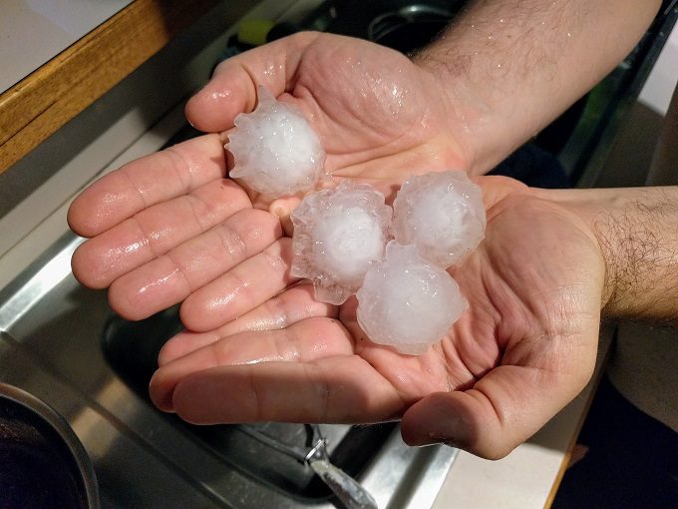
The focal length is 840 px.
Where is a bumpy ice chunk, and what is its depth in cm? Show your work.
Position in the image: (339, 238)
Edge pixels: (316, 297), (362, 184)
Size in the image = sqrt((362 - 316)**2 + (297 - 184)**2) = 122 px
Actual size ~ 4.6 cm
Distance = focal length * actual size / size in the image = 840 * 4.6 / 122 = 31.7 cm
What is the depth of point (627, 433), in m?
0.444
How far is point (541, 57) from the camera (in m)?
0.404
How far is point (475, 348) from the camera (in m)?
0.293
